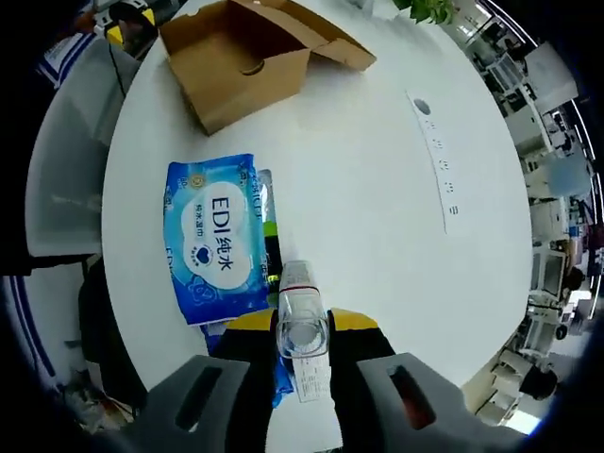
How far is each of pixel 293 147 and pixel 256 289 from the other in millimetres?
180

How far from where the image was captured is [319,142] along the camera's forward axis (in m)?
0.255

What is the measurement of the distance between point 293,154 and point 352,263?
16.1cm

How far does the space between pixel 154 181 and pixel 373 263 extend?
12.73 inches

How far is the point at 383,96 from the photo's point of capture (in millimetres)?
281

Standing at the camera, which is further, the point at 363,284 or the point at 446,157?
the point at 446,157

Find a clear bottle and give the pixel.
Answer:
(302,326)

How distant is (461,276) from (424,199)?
6.68 inches

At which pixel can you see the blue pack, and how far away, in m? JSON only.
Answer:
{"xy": [215, 236], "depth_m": 0.188}

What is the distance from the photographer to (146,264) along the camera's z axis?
20.7cm

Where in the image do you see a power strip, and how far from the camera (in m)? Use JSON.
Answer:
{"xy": [436, 156], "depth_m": 0.284}

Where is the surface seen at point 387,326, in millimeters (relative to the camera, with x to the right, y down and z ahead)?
(124, 150, 245)

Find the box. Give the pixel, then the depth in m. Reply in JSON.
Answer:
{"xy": [247, 58], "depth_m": 0.252}

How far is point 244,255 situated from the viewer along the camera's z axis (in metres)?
0.192

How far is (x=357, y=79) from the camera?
27.8 centimetres

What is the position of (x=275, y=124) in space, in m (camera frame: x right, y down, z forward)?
(-0.038, -0.137, 0.249)

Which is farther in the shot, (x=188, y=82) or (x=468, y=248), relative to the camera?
(x=468, y=248)

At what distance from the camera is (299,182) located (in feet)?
0.807

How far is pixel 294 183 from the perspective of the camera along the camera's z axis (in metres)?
0.245

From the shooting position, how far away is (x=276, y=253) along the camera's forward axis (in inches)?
9.06

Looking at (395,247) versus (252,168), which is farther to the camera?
(395,247)
